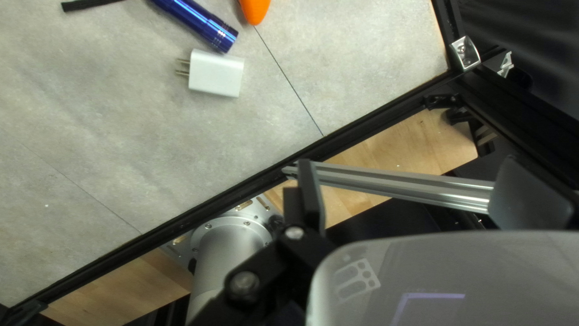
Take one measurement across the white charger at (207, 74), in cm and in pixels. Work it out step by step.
Physical span ≈ 3.9 cm
Edges: (205, 91), (212, 53)
Span in pixels = sqrt((212 - 205)^2 + (91 - 53)^2) = 39 px
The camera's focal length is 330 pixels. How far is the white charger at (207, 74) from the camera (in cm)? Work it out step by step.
Distance from the camera = focal length * physical span / span in pixels = 330 * 3.9 / 39 = 33.0 cm
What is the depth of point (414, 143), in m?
0.424
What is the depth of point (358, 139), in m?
0.388
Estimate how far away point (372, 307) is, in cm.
6.8
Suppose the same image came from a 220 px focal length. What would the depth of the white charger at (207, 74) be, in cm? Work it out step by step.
Distance from the camera = focal length * physical span / span in pixels = 220 * 3.9 / 39 = 22.0 cm
